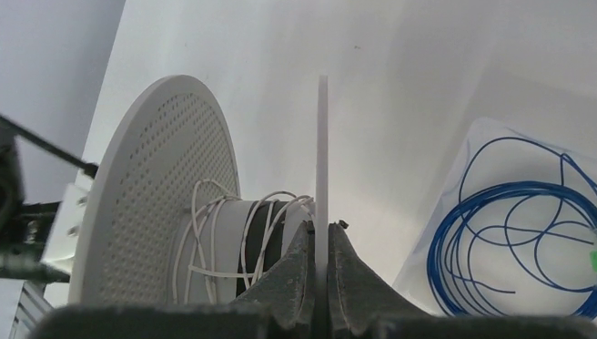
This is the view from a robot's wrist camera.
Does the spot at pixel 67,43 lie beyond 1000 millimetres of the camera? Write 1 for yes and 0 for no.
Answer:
0
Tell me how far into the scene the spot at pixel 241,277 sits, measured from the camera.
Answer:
From the viewpoint of this photo, the spot at pixel 241,277 is 153 millimetres away.
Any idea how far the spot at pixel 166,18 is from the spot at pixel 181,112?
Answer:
Measured in 3D, the distance from the spot at pixel 166,18 to the spot at pixel 181,112 is 501 millimetres.
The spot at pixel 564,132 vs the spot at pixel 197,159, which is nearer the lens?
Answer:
Between the spot at pixel 564,132 and the spot at pixel 197,159, the one more in the foreground is the spot at pixel 197,159.
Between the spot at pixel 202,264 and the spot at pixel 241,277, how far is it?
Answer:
The spot at pixel 241,277 and the spot at pixel 202,264 are 17 millimetres apart.
